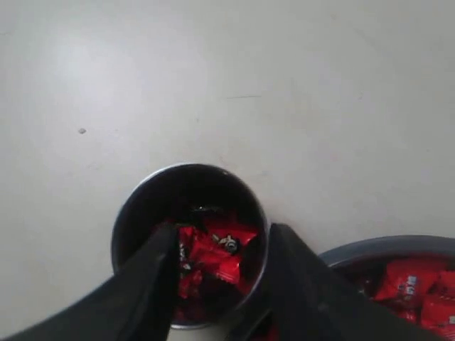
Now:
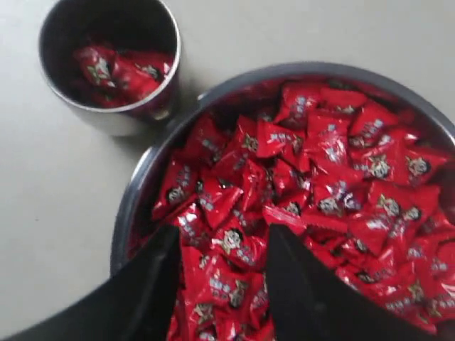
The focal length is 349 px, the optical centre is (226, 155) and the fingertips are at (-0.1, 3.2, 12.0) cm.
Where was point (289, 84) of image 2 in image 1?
[396, 262]
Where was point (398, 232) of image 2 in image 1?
out of view
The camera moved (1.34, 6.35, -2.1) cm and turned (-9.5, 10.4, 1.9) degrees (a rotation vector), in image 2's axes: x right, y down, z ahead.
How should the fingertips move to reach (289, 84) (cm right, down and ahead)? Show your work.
Same point in image 1: (396, 262)
Lens distortion: small
Corrected for the turn = (396, 262) rotated by (9.5, -10.4, -1.9) degrees = (321, 192)
Disparity in y = 192 − 84 = 108 px
Pixels from centre = 192 − 155 = 37 px
Depth = (focal length × move down − pixels from centre × move ahead) ÷ disparity = (349 × 6.35 − 37 × (-2.1)) ÷ 108 = (2216.15 − (-77.7)) ÷ 108 = 2293.85 ÷ 108 = 21.2 cm
Right of the camera = (x − centre x) × depth ÷ focal length = (289 − 226) × 21.2 ÷ 349 = 3.8 cm
Down from the camera = (y − centre y) × depth ÷ focal length = (84 − 155) × 21.2 ÷ 349 = -4.3 cm
Offset = (right, down, depth) − fingertips = (3.8, -4.3, 21.2) − (-0.1, 3.2, 12.0) = (3.9, -7.5, 9.2) cm
Between the fingers? no
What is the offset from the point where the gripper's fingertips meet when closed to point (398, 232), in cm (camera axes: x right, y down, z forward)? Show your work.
Same point in image 1: out of view, so can't triangulate
Estimated depth ≈ 21.8 cm
Right of the camera = (x − centre x) × depth ÷ focal length = (398 − 226) × 21.8 ÷ 349 = 10.7 cm
Down from the camera = (y − centre y) × depth ÷ focal length = (232 − 155) × 21.8 ÷ 349 = 4.8 cm
Offset = (right, down, depth) − fingertips = (10.7, 4.8, 21.8) − (-0.1, 3.2, 12.0) = (10.8, 1.6, 9.8) cm
Between the fingers? no
